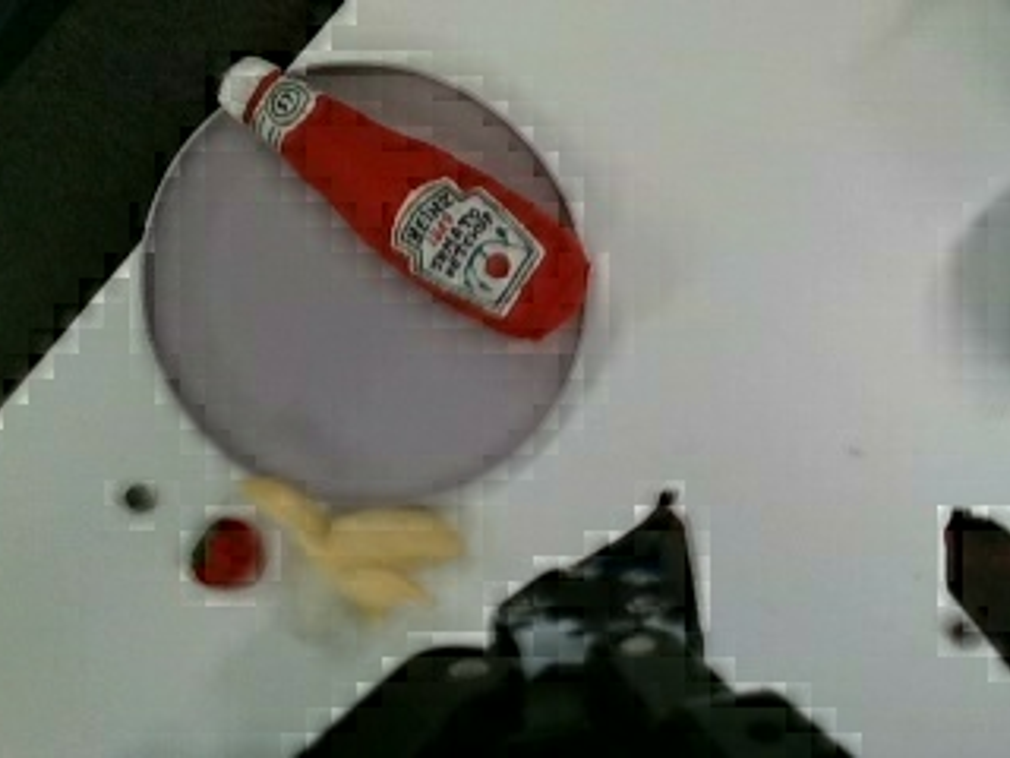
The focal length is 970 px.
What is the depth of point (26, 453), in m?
0.555
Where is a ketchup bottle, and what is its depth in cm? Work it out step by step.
Position in the image: (471, 241)
Opposite edges: (369, 242), (431, 147)
Size in the image = √((431 − 369)² + (242 − 147)²) = 113 px
Real size ≈ 6.0 cm
Depth = focal length × real size ÷ size in the image = 970 × 6.0 ÷ 113 = 51.5 cm
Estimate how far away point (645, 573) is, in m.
0.136
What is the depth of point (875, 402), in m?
0.574
